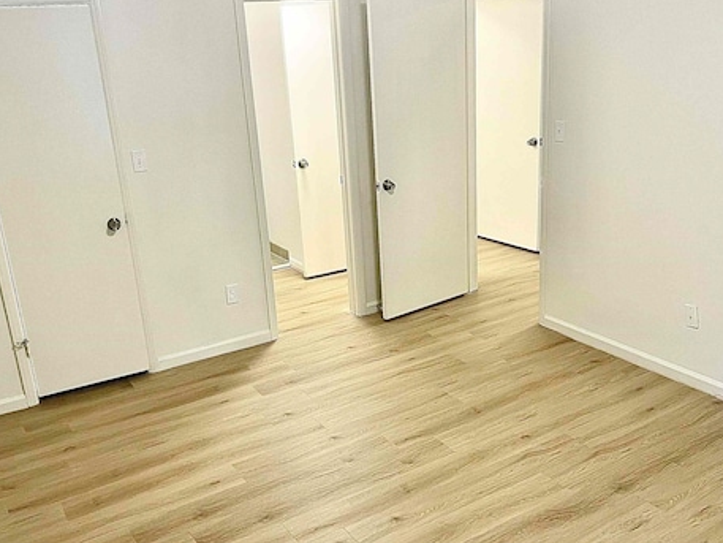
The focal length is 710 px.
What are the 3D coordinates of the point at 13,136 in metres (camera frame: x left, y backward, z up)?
(1.70, -3.54, 0.65)

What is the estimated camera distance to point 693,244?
137 inches

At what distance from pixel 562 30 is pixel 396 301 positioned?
1.92 metres

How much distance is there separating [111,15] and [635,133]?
107 inches

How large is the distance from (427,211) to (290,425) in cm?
187

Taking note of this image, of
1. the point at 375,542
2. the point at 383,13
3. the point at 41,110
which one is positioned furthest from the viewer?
the point at 383,13

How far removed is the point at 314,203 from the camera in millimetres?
5644

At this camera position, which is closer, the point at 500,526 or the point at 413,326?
the point at 500,526

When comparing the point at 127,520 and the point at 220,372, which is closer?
the point at 127,520

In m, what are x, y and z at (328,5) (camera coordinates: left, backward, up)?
(0.20, -4.45, 1.63)

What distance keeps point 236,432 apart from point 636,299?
223 centimetres

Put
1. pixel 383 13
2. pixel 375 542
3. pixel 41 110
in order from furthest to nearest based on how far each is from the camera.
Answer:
pixel 383 13
pixel 41 110
pixel 375 542

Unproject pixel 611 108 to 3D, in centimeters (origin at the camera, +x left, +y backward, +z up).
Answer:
(-131, -375, 85)

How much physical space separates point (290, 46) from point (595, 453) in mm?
3769

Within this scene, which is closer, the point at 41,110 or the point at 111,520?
the point at 111,520

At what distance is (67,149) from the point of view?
12.1 feet

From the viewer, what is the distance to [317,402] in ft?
12.1

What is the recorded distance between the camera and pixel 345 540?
262 centimetres

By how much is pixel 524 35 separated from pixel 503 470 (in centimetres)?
380

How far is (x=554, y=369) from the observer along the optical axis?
12.8ft

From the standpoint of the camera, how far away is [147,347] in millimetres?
4130

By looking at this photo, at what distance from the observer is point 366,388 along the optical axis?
3.82 metres

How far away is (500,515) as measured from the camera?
270cm
